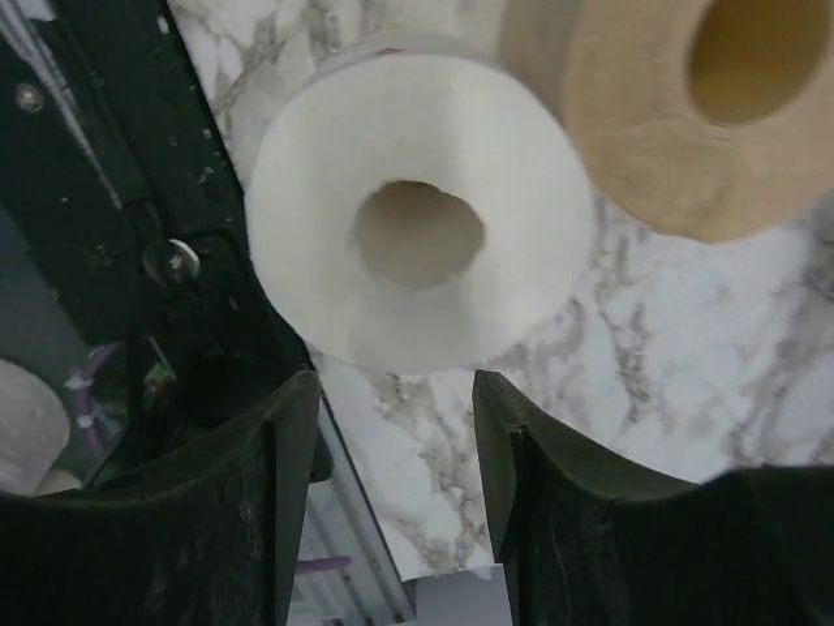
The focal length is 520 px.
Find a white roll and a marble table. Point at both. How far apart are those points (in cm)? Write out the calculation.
White roll: pixel (415, 235), depth ≈ 17.0 cm
Marble table: pixel (730, 352), depth ≈ 33.2 cm
Gap across the image ≈ 21.1 cm
Depth gap = 33.2 − 17.0 = 16.2 cm
Straight-line distance = √(gap across the image² + depth gap²) = √(21.1² + 16.2²) = 26.6 cm
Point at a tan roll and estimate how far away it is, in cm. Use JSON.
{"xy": [678, 104], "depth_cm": 14.8}
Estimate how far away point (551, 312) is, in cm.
17.7
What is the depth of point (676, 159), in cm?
15.7
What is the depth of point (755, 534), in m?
0.034
